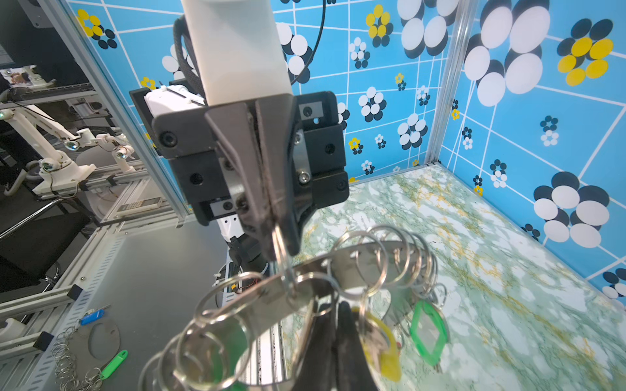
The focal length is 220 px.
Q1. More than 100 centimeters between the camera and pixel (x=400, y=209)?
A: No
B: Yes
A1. A

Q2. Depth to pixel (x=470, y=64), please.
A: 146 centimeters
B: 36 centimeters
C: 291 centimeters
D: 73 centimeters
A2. D

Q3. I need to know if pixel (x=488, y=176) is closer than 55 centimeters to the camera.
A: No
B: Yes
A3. A

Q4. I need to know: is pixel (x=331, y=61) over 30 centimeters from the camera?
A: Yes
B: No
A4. A

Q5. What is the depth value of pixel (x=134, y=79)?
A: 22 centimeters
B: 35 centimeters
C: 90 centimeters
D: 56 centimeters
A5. D

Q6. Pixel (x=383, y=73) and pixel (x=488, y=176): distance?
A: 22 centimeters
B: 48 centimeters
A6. B

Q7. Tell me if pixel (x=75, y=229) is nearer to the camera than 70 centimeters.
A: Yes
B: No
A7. B

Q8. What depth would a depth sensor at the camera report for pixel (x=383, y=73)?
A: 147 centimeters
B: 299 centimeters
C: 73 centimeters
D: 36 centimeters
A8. C

